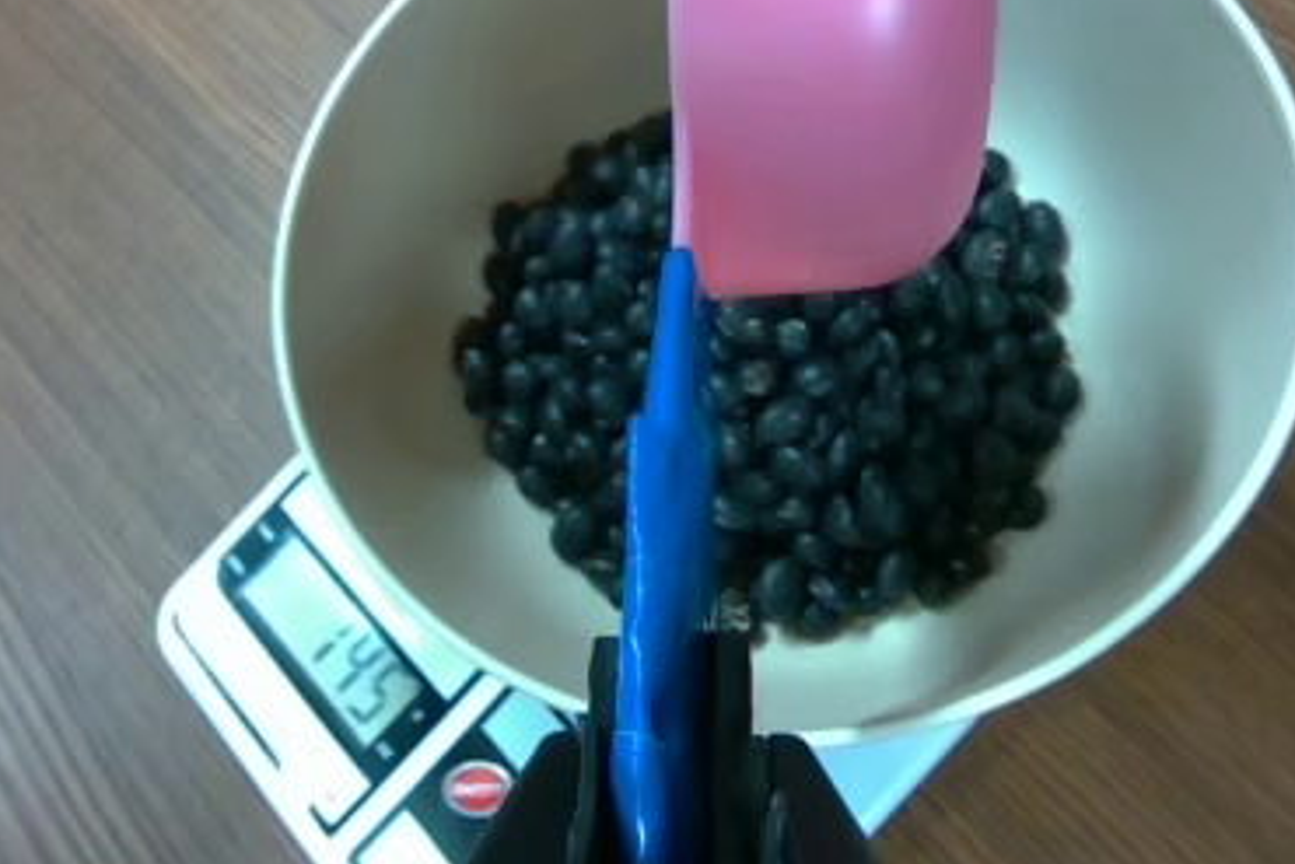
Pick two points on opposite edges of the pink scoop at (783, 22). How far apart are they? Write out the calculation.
True size ≈ 3.5 cm
Edges: (670, 22), (995, 22)
Size in the image = 995 − 670 = 325 px
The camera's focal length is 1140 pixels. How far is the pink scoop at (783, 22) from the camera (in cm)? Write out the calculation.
Distance = focal length × true size / size in the image = 1140 × 3.5 / 325 = 12.3 cm
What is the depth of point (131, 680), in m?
0.281
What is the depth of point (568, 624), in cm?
20.2
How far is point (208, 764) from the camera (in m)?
0.270
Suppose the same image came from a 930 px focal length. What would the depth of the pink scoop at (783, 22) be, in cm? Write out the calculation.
Distance = focal length × true size / size in the image = 930 × 3.5 / 325 = 10.0 cm
